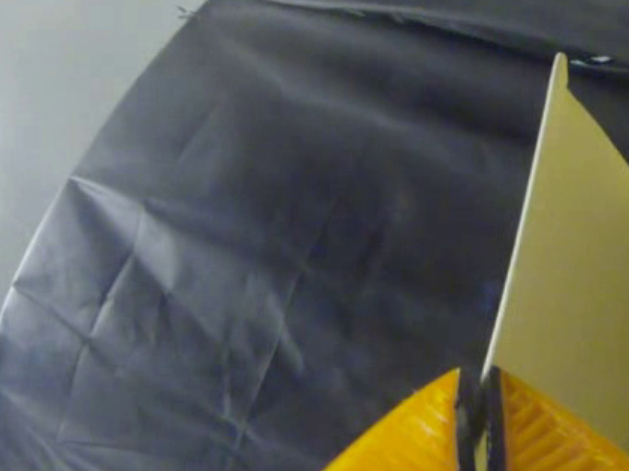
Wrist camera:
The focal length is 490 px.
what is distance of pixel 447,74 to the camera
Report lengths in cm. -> around 92.2 cm
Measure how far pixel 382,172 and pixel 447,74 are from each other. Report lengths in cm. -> around 28.1 cm
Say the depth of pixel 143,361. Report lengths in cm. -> around 92.6 cm
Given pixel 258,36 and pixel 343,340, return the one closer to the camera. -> pixel 343,340
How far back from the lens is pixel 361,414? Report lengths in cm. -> around 75.6 cm
